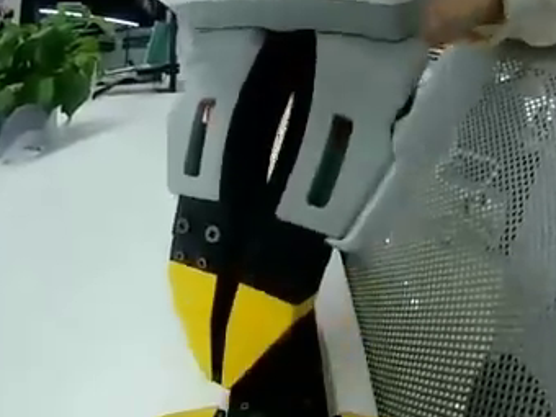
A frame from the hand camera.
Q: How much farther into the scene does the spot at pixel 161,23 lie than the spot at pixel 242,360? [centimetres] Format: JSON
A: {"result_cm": 133.9}
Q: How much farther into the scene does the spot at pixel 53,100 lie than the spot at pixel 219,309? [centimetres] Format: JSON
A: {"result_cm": 38.9}
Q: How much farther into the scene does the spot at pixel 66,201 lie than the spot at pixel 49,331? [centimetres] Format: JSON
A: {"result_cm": 15.5}
